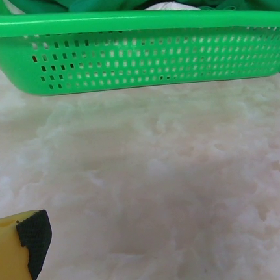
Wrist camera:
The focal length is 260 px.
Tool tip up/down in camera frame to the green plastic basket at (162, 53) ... up
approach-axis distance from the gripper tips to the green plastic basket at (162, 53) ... 0.159 meters
